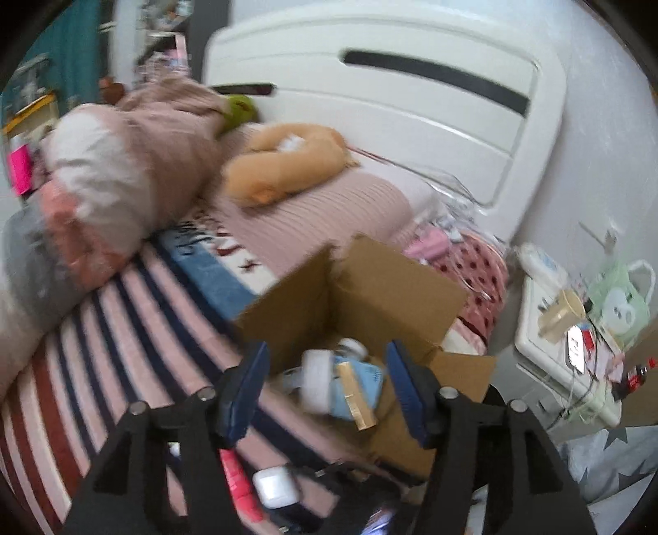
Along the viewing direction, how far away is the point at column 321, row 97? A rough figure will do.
65 cm
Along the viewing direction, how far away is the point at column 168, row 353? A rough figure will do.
33 cm
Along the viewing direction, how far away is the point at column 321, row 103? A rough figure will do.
66 cm
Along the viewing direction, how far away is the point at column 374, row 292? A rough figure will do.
29 cm
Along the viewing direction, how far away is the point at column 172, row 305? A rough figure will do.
40 cm
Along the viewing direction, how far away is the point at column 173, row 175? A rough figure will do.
43 cm
